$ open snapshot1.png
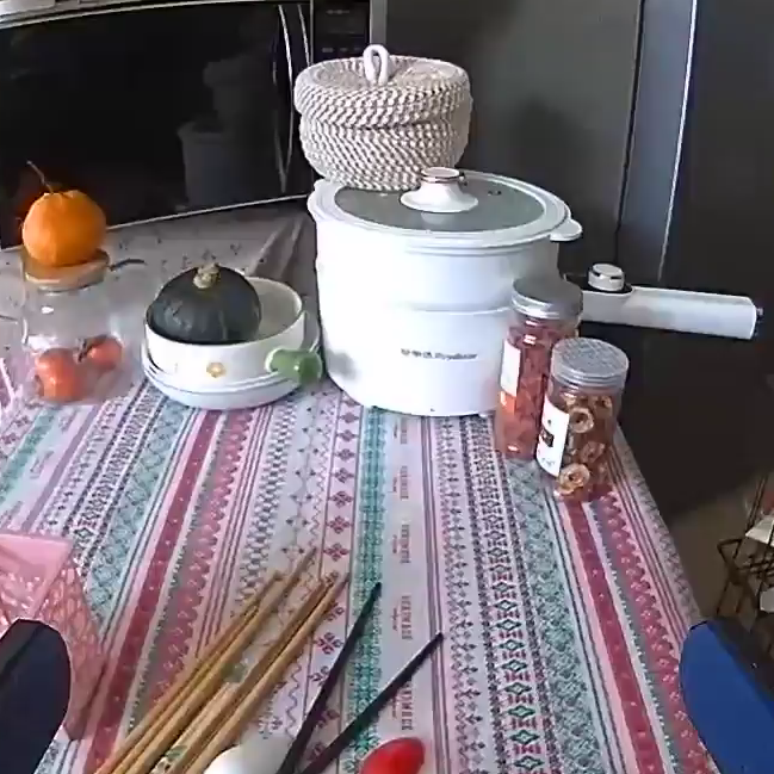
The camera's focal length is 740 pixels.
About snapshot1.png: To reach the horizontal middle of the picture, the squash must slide right.
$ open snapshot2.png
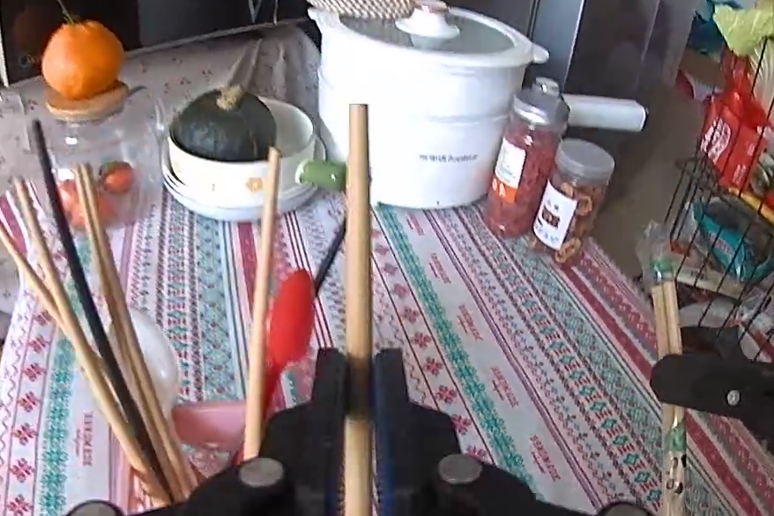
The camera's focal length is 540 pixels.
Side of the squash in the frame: left.
